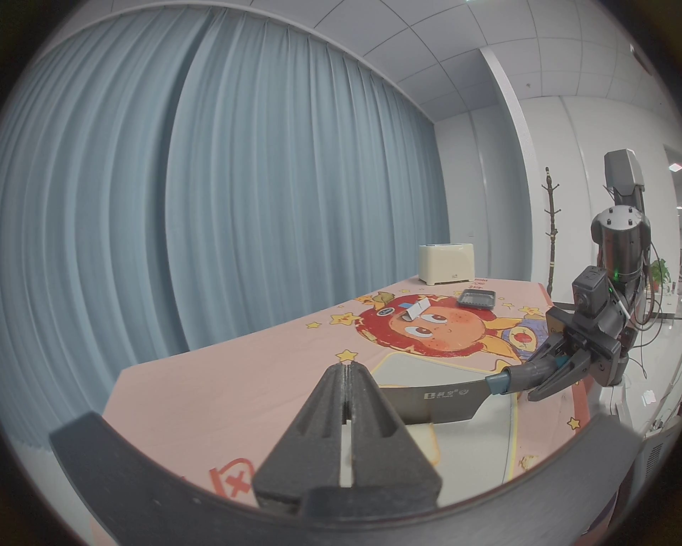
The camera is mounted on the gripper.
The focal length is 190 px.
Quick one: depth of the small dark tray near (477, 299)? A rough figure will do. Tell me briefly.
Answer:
Depth: 0.46 m.
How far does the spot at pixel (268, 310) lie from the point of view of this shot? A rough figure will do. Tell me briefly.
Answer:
Looks like 0.91 m.
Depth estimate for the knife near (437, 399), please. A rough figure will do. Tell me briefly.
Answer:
It's about 0.09 m away.
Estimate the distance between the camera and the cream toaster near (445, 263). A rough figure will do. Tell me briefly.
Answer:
The camera is 0.68 m from the cream toaster near (445, 263).
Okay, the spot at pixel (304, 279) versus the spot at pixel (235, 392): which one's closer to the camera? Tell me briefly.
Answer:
That's the spot at pixel (235, 392).
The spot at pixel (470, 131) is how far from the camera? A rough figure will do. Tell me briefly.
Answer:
It's 1.88 m away.
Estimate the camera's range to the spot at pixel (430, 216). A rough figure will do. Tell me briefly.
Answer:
2.07 m or so.
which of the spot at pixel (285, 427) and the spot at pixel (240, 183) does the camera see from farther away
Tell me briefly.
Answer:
That's the spot at pixel (240, 183).
